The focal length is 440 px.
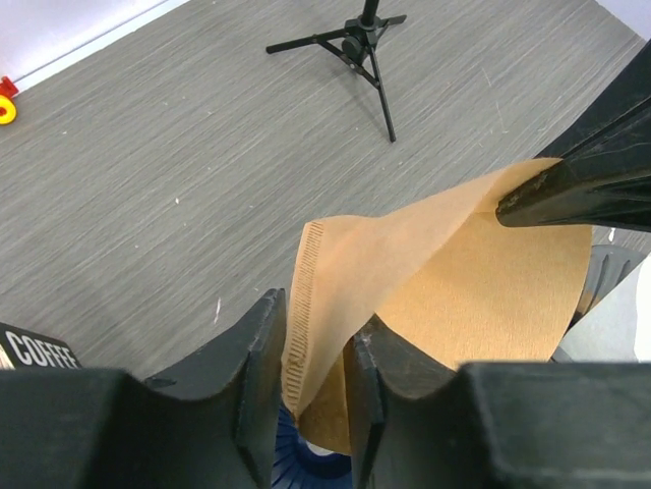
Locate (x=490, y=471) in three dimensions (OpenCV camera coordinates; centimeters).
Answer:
(1.3, 1.7, 3.3)

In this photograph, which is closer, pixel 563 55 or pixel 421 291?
pixel 421 291

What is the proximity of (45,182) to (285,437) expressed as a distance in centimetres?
36.8

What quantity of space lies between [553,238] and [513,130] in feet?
1.369

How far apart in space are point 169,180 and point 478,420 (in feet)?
1.529

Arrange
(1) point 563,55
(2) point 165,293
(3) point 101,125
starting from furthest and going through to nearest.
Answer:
(1) point 563,55, (3) point 101,125, (2) point 165,293

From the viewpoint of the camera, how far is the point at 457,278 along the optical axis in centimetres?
17.0

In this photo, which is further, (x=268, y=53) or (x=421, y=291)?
(x=268, y=53)

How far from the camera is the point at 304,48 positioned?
0.539m

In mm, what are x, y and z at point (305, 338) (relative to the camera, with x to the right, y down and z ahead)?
(-7, 32, 147)

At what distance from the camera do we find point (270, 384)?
107 millimetres

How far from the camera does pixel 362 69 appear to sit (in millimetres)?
512

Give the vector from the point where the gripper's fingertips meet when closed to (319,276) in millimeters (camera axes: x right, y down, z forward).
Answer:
(2, -6, 19)

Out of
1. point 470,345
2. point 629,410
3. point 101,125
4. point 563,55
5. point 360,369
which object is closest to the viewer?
point 629,410

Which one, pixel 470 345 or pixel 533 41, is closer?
pixel 470 345

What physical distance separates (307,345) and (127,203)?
367 mm

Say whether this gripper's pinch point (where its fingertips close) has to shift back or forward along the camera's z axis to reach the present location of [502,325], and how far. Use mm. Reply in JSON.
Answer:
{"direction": "forward", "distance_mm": 18}

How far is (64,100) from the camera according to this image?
18.69 inches

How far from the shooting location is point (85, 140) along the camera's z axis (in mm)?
463

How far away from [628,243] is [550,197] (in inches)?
17.95

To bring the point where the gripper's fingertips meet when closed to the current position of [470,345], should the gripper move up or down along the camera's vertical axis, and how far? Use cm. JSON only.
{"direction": "down", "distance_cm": 1.9}

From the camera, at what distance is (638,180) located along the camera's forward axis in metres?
0.124

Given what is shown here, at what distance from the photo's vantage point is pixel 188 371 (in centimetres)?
7.9

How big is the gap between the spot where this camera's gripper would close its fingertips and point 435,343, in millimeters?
53

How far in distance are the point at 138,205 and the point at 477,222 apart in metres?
0.374

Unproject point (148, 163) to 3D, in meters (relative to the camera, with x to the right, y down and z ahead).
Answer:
(-0.188, -0.086, 0.462)

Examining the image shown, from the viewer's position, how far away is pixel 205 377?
7.5 cm
